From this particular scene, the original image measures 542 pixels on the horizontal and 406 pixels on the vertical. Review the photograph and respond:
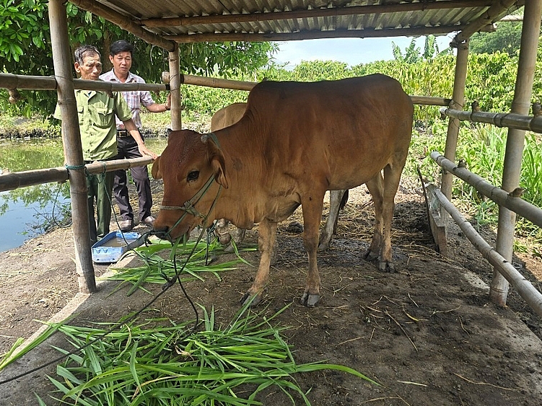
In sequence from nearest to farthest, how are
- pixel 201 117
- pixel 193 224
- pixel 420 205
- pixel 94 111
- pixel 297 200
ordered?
pixel 193 224, pixel 297 200, pixel 94 111, pixel 420 205, pixel 201 117

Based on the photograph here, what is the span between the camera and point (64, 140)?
3191 millimetres

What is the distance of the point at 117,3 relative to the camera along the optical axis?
402cm

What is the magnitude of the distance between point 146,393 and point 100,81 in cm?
269

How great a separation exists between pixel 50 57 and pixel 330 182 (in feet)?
19.2

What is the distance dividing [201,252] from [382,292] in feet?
5.83

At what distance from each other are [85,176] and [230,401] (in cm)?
216

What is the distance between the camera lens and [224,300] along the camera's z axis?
340 centimetres

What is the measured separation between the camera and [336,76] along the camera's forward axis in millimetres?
25292

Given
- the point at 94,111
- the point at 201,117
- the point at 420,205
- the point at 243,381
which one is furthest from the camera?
the point at 201,117

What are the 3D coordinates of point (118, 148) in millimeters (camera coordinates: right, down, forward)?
(-1953, -694, 5321)

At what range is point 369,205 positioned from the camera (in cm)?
635

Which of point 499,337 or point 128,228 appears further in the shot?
point 128,228

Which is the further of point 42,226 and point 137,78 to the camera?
point 42,226

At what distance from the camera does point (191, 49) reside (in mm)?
7256

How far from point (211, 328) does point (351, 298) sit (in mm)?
1256

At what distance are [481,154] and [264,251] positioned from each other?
4627 mm

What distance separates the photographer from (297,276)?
3.93 m

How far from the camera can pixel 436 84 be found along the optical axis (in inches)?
492

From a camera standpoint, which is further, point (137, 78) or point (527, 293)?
point (137, 78)

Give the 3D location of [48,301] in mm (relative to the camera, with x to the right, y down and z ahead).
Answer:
(-1972, 877, 3645)

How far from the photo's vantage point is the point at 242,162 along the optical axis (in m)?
3.00

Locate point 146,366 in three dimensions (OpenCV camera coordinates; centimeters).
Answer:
(-67, 88, 223)
